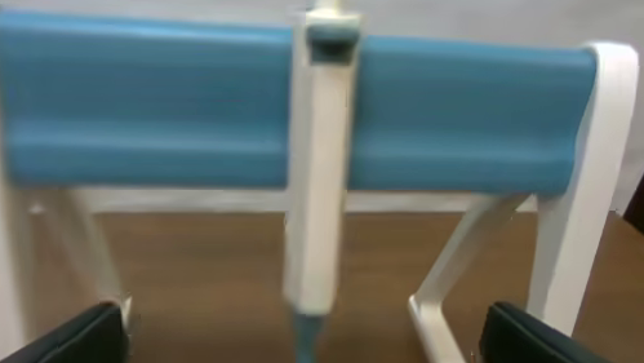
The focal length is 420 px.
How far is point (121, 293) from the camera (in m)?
0.36
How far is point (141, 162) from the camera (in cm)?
18.6
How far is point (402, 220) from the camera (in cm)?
53.2
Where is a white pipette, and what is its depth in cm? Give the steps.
Location: (319, 163)
Endpoints: (288, 172), (346, 175)
Span in the image = sqrt((346 - 288)^2 + (175 - 172)^2) = 58 px
Real span ≈ 2.6 cm
Distance = focal length * real span / span in the image = 420 * 2.6 / 58 = 18.8 cm
